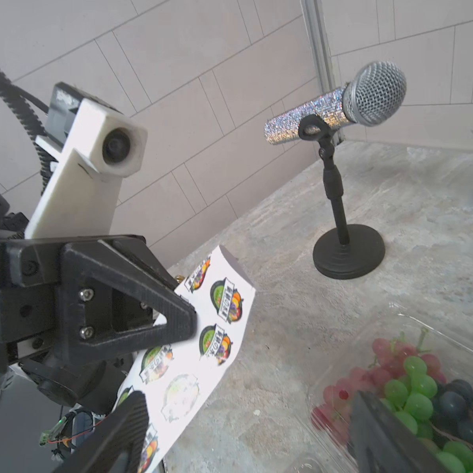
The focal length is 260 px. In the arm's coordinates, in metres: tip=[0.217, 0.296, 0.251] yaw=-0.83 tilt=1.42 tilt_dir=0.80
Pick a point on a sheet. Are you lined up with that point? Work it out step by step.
Sheet: at (209, 339)
Where the gripper would land if lowered vertically: below the picture
Offset right in the picture ≈ -0.026 m
Offset up in the picture ≈ 0.038 m
Picture right, in the arm's axes = (cos(yaw), sin(yaw)) = (cos(-0.83), sin(-0.83)) = (0.675, -0.738)
Picture up, in the arm's axes = (-sin(yaw), cos(yaw)) = (0.738, 0.675)
Move = offset right × picture right + offset up × picture up = -0.026 × (0.675, -0.738) + 0.038 × (0.738, 0.675) = (0.010, 0.045) m
Goal = tip + move = (0.217, 0.296) + (0.010, 0.045) = (0.227, 0.341) m
Length of the move = √(0.010² + 0.045²) = 0.046 m
Lined up (within 0.02 m)? 0.046 ≥ 0.02, so no
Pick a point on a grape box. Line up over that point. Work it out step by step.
Grape box: at (455, 409)
Where the gripper would land if lowered vertically: below the picture
Offset right in the picture ≈ 0.103 m
Offset up in the picture ≈ 0.053 m
Picture right, in the arm's axes = (cos(yaw), sin(yaw)) = (cos(-0.83), sin(-0.83)) = (0.675, -0.738)
Picture up, in the arm's axes = (-sin(yaw), cos(yaw)) = (0.738, 0.675)
Move = offset right × picture right + offset up × picture up = 0.103 × (0.675, -0.738) + 0.053 × (0.738, 0.675) = (0.109, -0.040) m
Goal = tip + move = (0.217, 0.296) + (0.109, -0.040) = (0.326, 0.256) m
Length of the move = √(0.109² + (-0.040)²) = 0.116 m
Lined up to begin with (within 0.02 m)? 0.116 ≥ 0.02, so no
